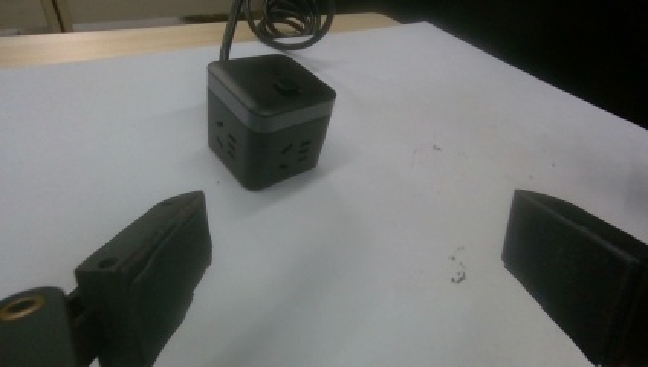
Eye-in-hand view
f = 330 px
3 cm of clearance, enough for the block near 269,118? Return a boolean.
False

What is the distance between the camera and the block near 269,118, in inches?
Roughly 6.7 in.

